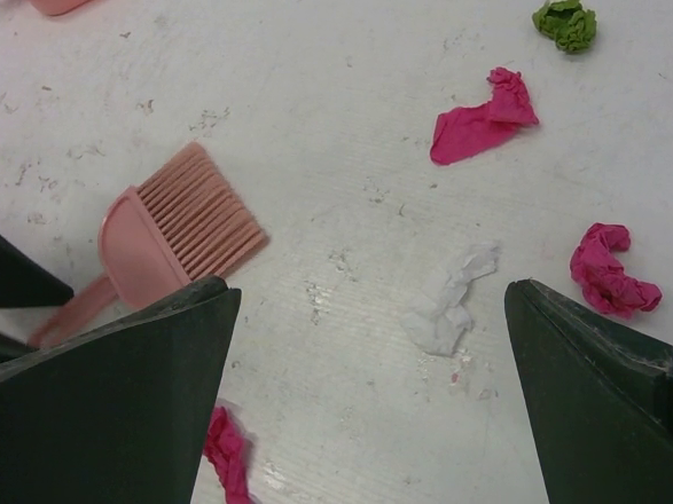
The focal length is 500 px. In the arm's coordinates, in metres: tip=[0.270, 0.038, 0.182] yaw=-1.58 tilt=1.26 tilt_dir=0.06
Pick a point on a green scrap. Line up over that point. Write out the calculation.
Green scrap: pixel (565, 22)
Going straight down, the gripper lands at: (436, 360)
Offset right in the image ≈ 0.109 m
Offset up in the image ≈ 0.237 m
Image right, in the arm's axes = (cos(yaw), sin(yaw)) = (cos(-1.58), sin(-1.58)) = (-0.009, -1.000)
Image up, in the arm's axes = (-sin(yaw), cos(yaw)) = (1.000, -0.009)
Move = offset right × image right + offset up × image up = 0.109 × (-0.009, -1.000) + 0.237 × (1.000, -0.009) = (0.236, -0.111) m
Target = tip + move = (0.270, 0.038) + (0.236, -0.111) = (0.506, -0.073) m
Length of the move = √(0.236² + (-0.111)²) = 0.261 m
Lined up before the move (within 0.02 m)? 0.261 ≥ 0.02, so no
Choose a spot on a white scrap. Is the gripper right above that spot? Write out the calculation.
White scrap: pixel (437, 320)
Going straight down, the gripper lands at: (436, 360)
Offset right in the image ≈ 0.004 m
Offset up in the image ≈ 0.024 m
Image right, in the arm's axes = (cos(yaw), sin(yaw)) = (cos(-1.58), sin(-1.58)) = (-0.009, -1.000)
Image up, in the arm's axes = (-sin(yaw), cos(yaw)) = (1.000, -0.009)
Move = offset right × image right + offset up × image up = 0.004 × (-0.009, -1.000) + 0.024 × (1.000, -0.009) = (0.024, -0.004) m
Target = tip + move = (0.270, 0.038) + (0.024, -0.004) = (0.294, 0.034) m
Length of the move = √(0.024² + (-0.004)²) = 0.024 m
Lined up (within 0.02 m)? 0.024 ≥ 0.02, so no
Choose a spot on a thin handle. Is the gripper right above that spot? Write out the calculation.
Thin handle: pixel (76, 314)
Going straight down, the gripper lands at: (436, 360)
Offset right in the image ≈ -0.274 m
Offset up in the image ≈ 0.041 m
Image right, in the arm's axes = (cos(yaw), sin(yaw)) = (cos(-1.58), sin(-1.58)) = (-0.009, -1.000)
Image up, in the arm's axes = (-sin(yaw), cos(yaw)) = (1.000, -0.009)
Move = offset right × image right + offset up × image up = -0.274 × (-0.009, -1.000) + 0.041 × (1.000, -0.009) = (0.043, 0.274) m
Target = tip + move = (0.270, 0.038) + (0.043, 0.274) = (0.313, 0.312) m
Length of the move = √(0.043² + 0.274²) = 0.277 m
Lined up (within 0.02 m)? 0.277 ≥ 0.02, so no
